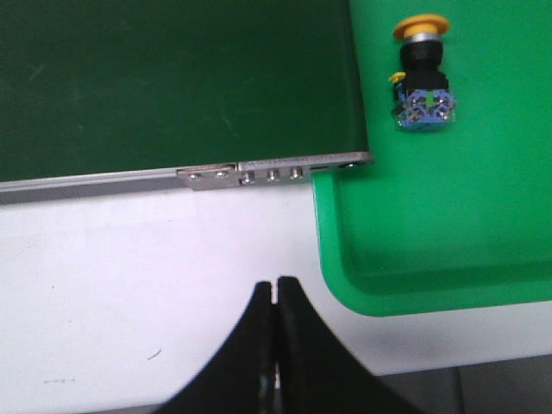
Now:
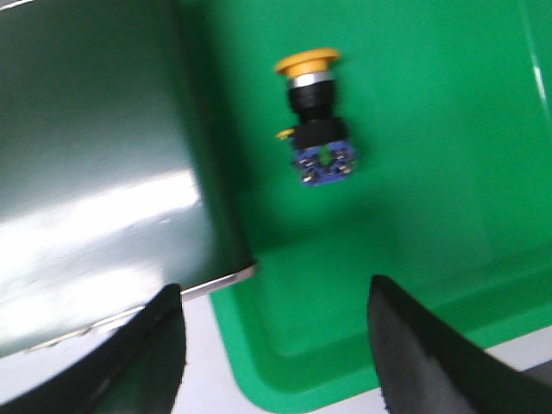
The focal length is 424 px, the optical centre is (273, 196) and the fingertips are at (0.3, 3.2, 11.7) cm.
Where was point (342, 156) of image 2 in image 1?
[444, 104]
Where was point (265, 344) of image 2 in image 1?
[350, 255]
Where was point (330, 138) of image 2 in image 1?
[436, 86]
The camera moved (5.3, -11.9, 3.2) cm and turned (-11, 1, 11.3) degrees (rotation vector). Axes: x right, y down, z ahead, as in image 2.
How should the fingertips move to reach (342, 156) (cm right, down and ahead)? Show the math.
Same point in image 1: (444, 104)
Lens distortion: small
Corrected for the turn = (444, 104) rotated by (11, -1, -11.3) degrees = (416, -19)
Disparity in y = -19 − 156 = -175 px
Pixels from centre = -19 − 196 = -215 px
Depth = (focal length × move down − pixels from centre × move ahead) / disparity = (424 × (-11.9) − (-215) × 3.2) / (-175) = (-5045.6 − (-688)) / (-175) = -4357.6 / (-175) = 24.9 cm
Right of the camera = (x − centre x) × depth / focal length = (342 − 273) × 24.9 / 424 = 4.1 cm
Down from the camera = (y − centre y) × depth / focal length = (156 − 196) × 24.9 / 424 = -2.3 cm
From the fingertips = (right, down, depth) − fingertips = (4.1, -2.3, 24.9) − (0.3, 3.2, 11.7) = (3.8, -5.5, 13.2) cm
Between the fingers? no
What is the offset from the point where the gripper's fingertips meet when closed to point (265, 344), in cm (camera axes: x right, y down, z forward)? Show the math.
Same point in image 1: (350, 255)
Lens distortion: small
Corrected for the turn = (350, 255) rotated by (11, -1, -11.3) degrees = (344, 158)
Disparity in y = 158 − 344 = -186 px
Pixels from centre = 158 − 196 = -38 px
Depth = (focal length × move down − pixels from centre × move ahead) / disparity = (424 × (-11.9) − (-38) × 3.2) / (-186) = (-5045.6 − (-121.6)) / (-186) = -4924 / (-186) = 26.5 cm
Right of the camera = (x − centre x) × depth / focal length = (265 − 273) × 26.5 / 424 = -0.5 cm
Down from the camera = (y − centre y) × depth / focal length = (344 − 196) × 26.5 / 424 = 9.2 cm
From the fingertips = (right, down, depth) − fingertips = (-0.5, 9.2, 26.5) − (0.3, 3.2, 11.7) = (-0.8, 6.0, 14.8) cm
Between the fingers? no
